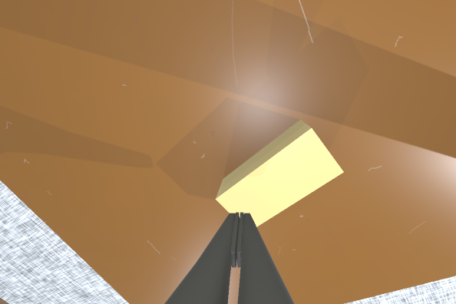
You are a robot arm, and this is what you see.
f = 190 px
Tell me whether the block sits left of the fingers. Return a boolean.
False

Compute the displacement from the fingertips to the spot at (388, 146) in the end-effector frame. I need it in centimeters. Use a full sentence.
In the end effector's own frame, reaching the spot at (388, 146) takes a move of 12.3 centimeters right, 3.8 centimeters up and 5.0 centimeters forward.

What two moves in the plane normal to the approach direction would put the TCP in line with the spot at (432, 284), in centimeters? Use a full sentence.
Lining up the fingers on the spot at (432, 284) means moving them 21.4 centimeters right and 12.3 centimeters down.

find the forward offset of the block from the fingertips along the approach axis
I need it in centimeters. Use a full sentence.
Moving straight along its axis, the tool tip reaches the level of the block after 1.7 centimeters.

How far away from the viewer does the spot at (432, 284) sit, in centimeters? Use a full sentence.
Along the camera's viewing axis, the spot at (432, 284) is 21.5 centimeters out.

